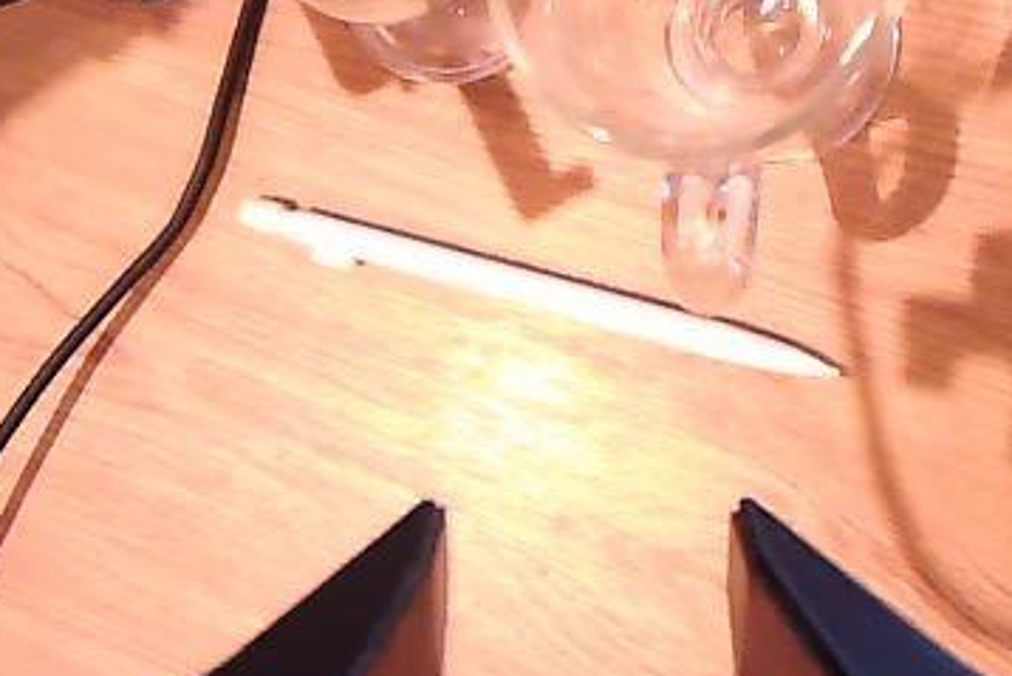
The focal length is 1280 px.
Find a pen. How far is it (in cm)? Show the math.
Pixel: (337, 239)
Endpoints: (242, 216), (840, 374)
Apparent span = √((840 - 242)² + (374 - 216)²) = 619 px
Physical span ≈ 15.0 cm
Depth = focal length · physical span / apparent span = 1280 · 15.0 / 619 = 31.0 cm
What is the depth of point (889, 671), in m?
0.094
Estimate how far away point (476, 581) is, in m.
0.312
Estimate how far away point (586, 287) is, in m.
0.301
